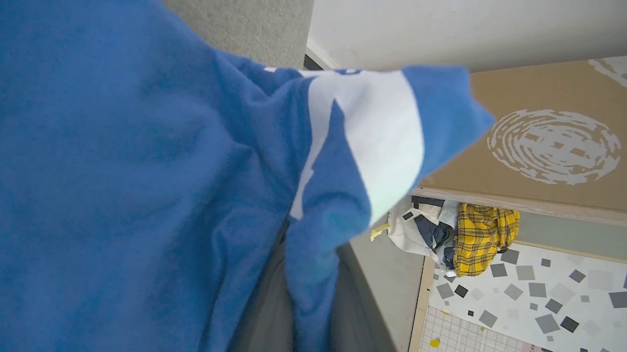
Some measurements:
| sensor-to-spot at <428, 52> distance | 19 inches |
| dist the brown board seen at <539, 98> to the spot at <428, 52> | 8 inches |
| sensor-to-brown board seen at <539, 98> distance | 14 inches |
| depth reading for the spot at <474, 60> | 18 inches |
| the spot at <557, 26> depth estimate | 14 inches |
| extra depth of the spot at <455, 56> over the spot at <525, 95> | 4 inches |
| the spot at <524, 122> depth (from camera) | 15 inches |
